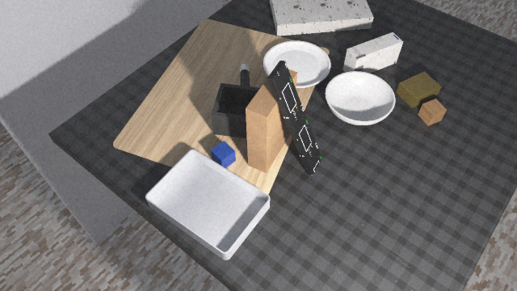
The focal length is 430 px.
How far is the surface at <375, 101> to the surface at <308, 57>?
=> about 17.2 centimeters
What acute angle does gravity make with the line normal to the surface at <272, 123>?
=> about 90°
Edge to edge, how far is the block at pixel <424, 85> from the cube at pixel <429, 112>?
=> about 1.7 centimeters
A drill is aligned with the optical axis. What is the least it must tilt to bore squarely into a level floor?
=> about 36°
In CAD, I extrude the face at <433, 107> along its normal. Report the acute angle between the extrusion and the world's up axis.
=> about 1°
